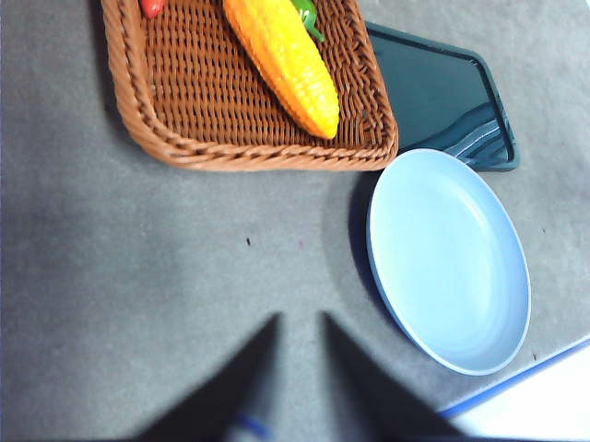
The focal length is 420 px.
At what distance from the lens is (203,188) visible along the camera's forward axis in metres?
0.291

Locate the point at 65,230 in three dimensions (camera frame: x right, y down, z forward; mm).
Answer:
(-134, 5, 239)

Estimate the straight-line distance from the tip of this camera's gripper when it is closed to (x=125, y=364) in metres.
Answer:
0.156

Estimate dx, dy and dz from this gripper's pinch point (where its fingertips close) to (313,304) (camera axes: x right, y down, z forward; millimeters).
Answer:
(8, 31, 185)

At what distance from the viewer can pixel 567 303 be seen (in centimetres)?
48.6

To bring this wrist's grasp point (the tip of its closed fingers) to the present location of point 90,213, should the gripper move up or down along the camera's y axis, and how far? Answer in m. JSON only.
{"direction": "up", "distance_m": 0.035}

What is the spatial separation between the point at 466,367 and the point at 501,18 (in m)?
0.554

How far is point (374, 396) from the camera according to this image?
7.7 centimetres

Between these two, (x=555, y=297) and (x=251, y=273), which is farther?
(x=555, y=297)

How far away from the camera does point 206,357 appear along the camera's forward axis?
256 mm

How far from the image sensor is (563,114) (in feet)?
2.128

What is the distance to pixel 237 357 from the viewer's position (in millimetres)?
92

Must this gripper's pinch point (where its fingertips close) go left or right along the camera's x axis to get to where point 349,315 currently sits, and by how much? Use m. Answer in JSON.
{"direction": "right", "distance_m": 0.036}

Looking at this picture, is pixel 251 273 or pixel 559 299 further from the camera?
pixel 559 299

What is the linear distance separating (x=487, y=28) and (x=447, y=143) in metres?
0.266

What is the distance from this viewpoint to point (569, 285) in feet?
1.640

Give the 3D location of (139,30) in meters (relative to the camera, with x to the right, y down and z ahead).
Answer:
(-0.098, -0.116, 0.255)

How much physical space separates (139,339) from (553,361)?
16.18 inches

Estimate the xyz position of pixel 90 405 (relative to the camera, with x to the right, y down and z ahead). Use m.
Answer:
(-0.110, 0.096, 0.219)

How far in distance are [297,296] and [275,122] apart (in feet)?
0.448

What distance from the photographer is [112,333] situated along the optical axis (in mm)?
234

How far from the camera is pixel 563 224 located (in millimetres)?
540

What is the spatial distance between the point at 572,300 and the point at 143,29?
52.2 cm

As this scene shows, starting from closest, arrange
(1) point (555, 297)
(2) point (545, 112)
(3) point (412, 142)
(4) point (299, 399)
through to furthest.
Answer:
1. (4) point (299, 399)
2. (3) point (412, 142)
3. (1) point (555, 297)
4. (2) point (545, 112)

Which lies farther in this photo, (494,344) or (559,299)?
(559,299)

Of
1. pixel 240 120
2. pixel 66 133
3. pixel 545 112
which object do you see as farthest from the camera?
pixel 545 112
